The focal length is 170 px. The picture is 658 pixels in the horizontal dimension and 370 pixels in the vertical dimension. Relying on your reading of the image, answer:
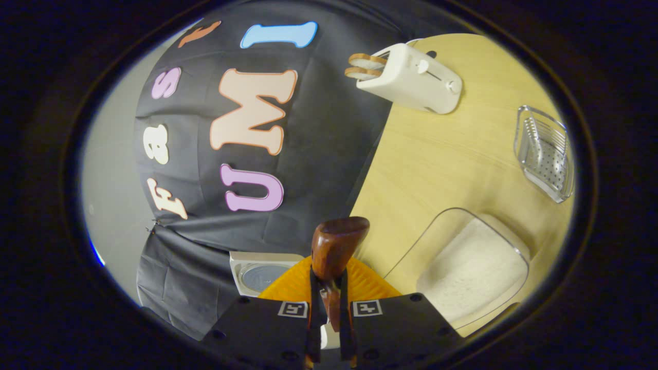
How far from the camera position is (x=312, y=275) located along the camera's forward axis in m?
0.101

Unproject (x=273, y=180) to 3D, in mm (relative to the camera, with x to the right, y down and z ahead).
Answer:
(-235, -41, 674)

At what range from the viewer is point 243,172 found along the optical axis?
0.637 meters

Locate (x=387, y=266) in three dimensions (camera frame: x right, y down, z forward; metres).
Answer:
(0.164, 0.244, 0.391)

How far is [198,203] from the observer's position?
0.664m

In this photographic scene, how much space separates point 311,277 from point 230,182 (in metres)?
0.700

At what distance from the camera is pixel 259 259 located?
36.1cm

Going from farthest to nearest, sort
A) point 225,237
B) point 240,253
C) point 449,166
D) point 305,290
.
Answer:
1. point 225,237
2. point 240,253
3. point 449,166
4. point 305,290

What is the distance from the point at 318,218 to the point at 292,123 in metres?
0.505

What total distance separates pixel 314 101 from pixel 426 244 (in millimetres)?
607

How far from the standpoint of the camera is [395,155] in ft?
1.510

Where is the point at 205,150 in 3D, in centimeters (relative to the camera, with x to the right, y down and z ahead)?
(-53.7, -19.1, 55.9)

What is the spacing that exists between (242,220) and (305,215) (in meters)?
0.325

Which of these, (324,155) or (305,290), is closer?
(305,290)

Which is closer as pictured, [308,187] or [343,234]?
[343,234]

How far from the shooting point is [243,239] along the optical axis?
752 millimetres

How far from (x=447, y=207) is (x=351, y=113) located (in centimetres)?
49.5

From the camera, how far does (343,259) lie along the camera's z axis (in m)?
0.093

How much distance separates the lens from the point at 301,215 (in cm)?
77.4

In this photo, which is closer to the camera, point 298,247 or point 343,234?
point 343,234

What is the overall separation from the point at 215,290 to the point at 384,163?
1.325 metres

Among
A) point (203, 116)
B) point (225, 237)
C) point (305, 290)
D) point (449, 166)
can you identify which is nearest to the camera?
point (305, 290)

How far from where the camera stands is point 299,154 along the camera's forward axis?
2.091ft
